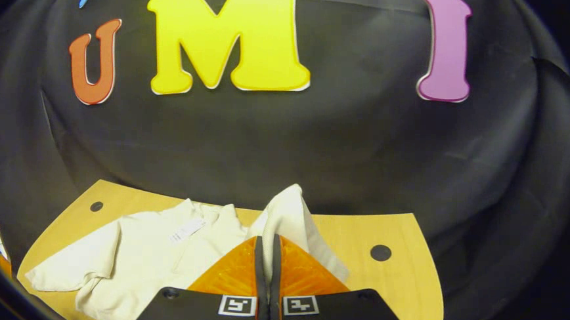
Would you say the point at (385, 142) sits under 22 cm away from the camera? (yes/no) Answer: No.
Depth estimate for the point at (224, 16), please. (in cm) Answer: Maybe 29.9 cm.
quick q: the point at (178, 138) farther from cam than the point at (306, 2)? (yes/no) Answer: Yes.
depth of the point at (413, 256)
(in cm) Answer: About 39.7 cm.
